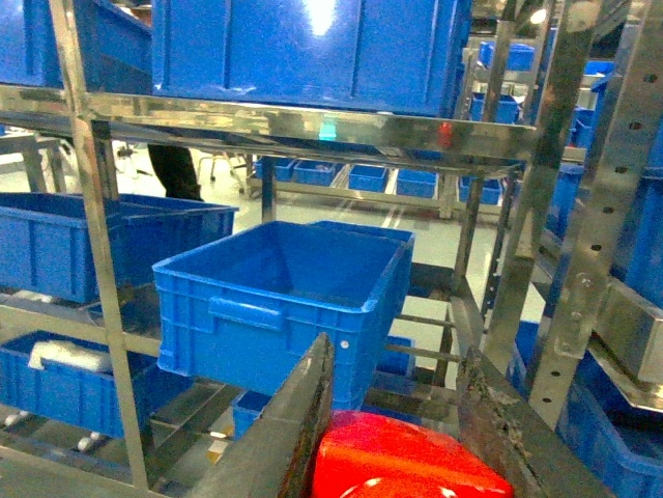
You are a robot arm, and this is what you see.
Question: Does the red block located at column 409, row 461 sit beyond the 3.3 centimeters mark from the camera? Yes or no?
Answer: yes

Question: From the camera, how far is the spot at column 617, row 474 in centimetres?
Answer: roughly 60.2 centimeters

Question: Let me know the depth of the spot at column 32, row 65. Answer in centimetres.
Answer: roughly 67.6 centimeters

